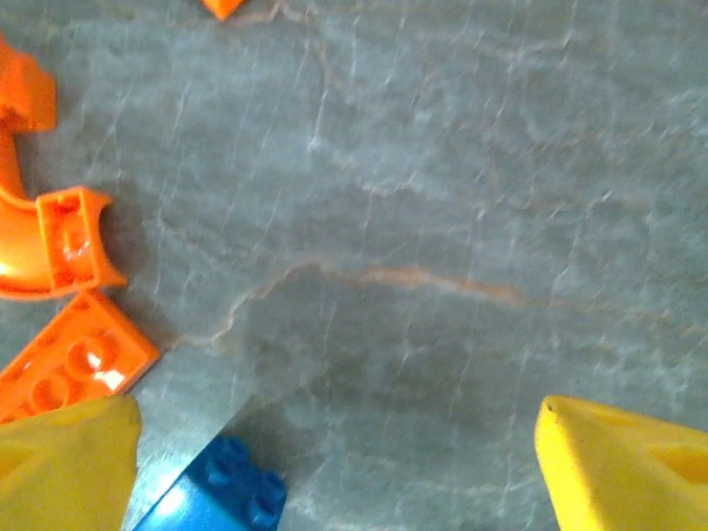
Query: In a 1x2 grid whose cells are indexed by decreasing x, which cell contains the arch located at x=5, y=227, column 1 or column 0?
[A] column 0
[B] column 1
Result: B
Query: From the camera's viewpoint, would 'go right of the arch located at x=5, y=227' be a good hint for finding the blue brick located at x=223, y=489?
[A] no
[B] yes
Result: B
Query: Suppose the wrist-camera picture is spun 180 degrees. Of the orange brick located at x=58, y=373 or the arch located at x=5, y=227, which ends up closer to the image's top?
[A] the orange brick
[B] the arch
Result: A
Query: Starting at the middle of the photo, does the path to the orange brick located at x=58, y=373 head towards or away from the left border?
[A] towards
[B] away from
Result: A
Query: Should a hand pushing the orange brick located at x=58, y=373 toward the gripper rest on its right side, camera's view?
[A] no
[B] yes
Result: A
